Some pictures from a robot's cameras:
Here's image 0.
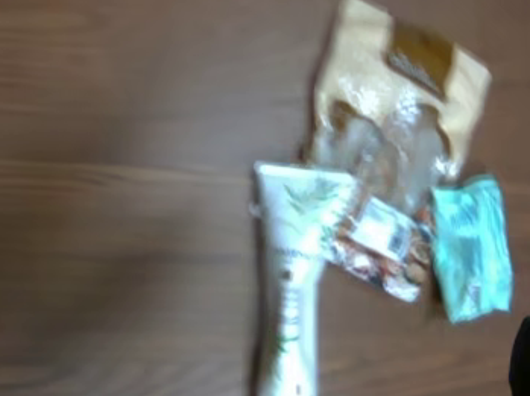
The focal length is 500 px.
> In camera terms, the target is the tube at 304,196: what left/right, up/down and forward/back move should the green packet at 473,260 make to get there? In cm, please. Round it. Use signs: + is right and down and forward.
(-15, -6, -2)
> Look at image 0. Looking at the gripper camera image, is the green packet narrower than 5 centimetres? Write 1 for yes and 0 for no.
0
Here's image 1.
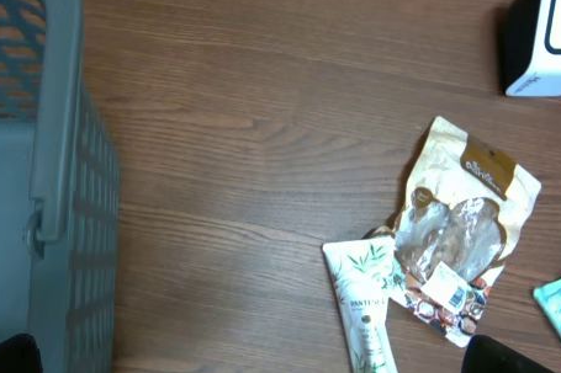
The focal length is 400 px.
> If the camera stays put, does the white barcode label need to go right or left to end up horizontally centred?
left
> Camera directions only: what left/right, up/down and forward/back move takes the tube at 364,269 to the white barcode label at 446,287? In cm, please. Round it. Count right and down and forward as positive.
(+9, +2, +0)
